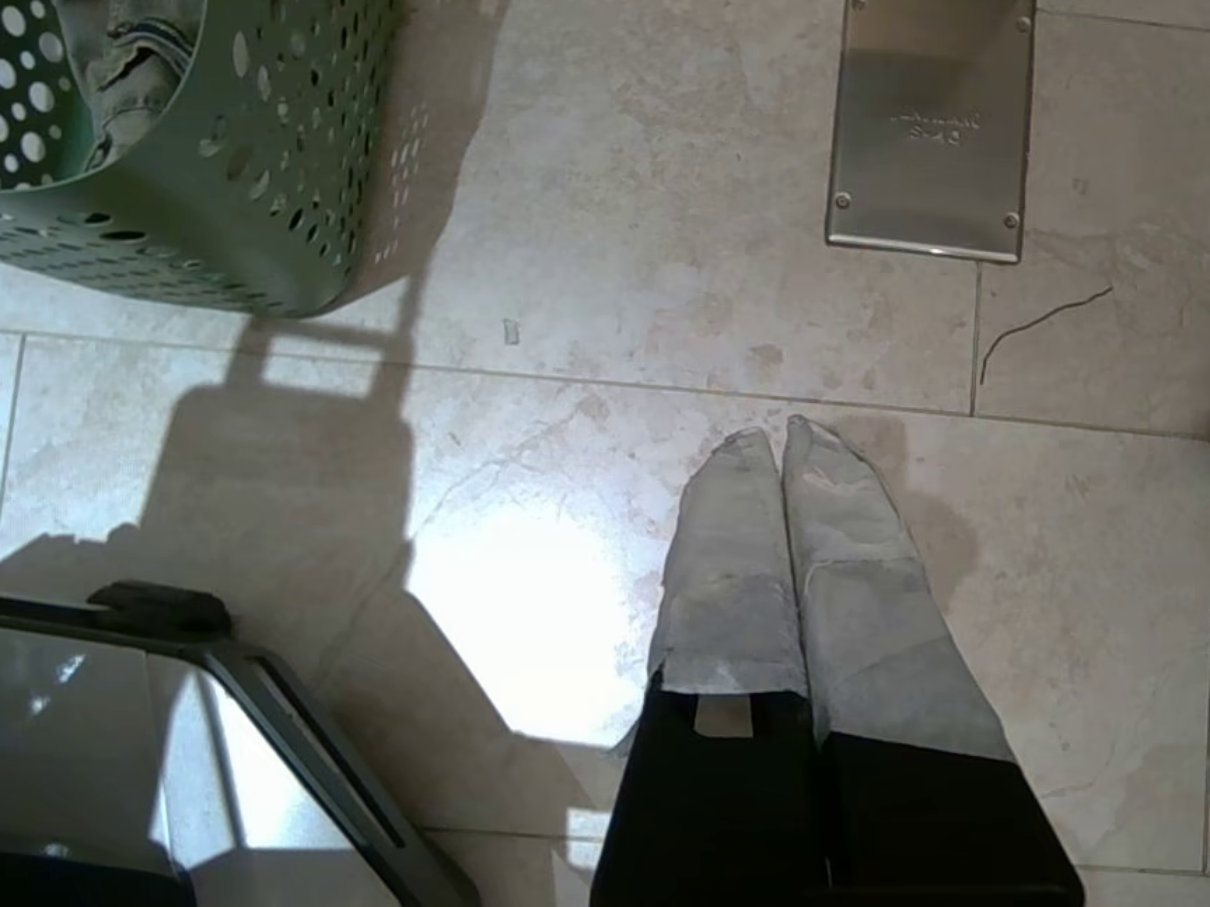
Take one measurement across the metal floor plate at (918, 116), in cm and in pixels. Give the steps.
Real size ≈ 15.9 cm
Edge pixels: (836, 111), (1028, 123)
Size in the image = √((1028 − 836)² + (123 − 111)²) = 192 px
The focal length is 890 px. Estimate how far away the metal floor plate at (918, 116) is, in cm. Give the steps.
Depth = focal length × real size / size in the image = 890 × 15.9 / 192 = 73.7 cm
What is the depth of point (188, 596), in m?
0.616
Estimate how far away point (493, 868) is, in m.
0.670
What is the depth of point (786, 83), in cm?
71.0
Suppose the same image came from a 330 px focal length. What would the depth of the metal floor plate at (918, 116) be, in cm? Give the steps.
Depth = focal length × real size / size in the image = 330 × 15.9 / 192 = 27.3 cm
